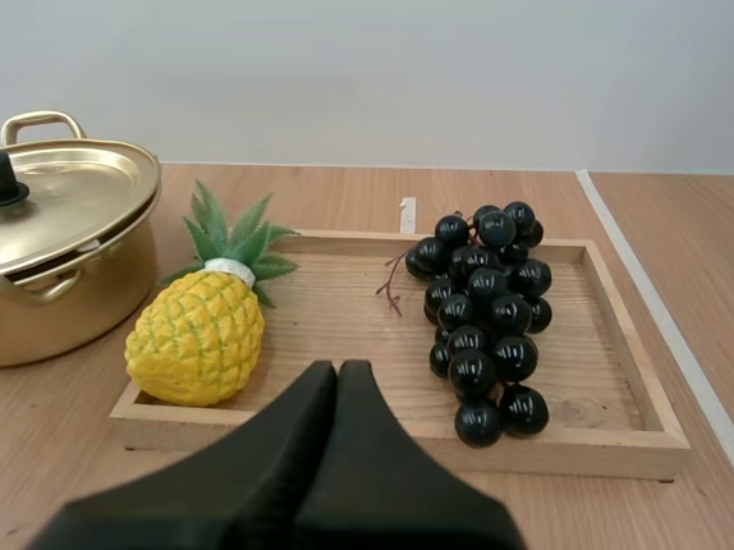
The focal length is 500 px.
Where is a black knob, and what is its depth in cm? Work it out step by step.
Position in the image: (4, 191)
Endpoints: (6, 154), (6, 205)
Size in the image = 205 - 154 = 51 px
Physical size ≈ 2.9 cm
Distance = focal length * physical size / size in the image = 500 * 2.9 / 51 = 28.4 cm
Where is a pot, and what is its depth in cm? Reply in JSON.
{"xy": [69, 255], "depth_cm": 25.1}
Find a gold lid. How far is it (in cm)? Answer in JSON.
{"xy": [90, 184], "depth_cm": 30.8}
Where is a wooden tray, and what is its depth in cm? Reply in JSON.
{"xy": [613, 427], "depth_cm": 23.9}
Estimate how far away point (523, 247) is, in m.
0.296
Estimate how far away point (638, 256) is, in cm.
36.8
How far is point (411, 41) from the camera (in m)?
0.415
